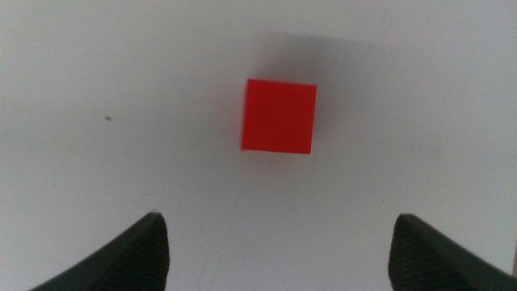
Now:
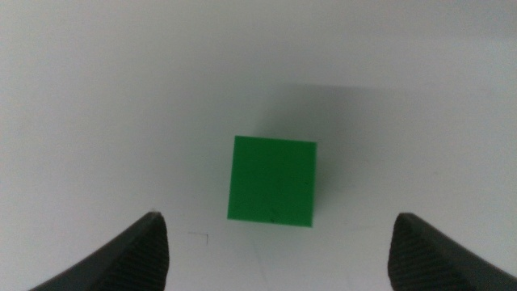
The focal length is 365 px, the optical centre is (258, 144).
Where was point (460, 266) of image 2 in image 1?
on the gripper
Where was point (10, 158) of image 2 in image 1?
out of view
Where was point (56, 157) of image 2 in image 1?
out of view
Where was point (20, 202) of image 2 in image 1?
out of view
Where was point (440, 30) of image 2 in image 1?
out of view
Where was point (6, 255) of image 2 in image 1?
out of view
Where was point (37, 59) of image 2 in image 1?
out of view
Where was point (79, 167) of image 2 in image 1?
out of view
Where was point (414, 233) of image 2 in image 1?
on the gripper
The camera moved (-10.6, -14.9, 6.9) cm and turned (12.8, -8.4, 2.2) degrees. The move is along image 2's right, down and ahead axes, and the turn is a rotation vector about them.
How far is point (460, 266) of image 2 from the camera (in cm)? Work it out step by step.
Match in image 1: it moves with the camera, so can't triangulate
Depth by eye ≈ 8.4 cm
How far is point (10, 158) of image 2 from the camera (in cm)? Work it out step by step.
Match in image 1: out of view, so can't triangulate
Depth by eye ≈ 26.8 cm
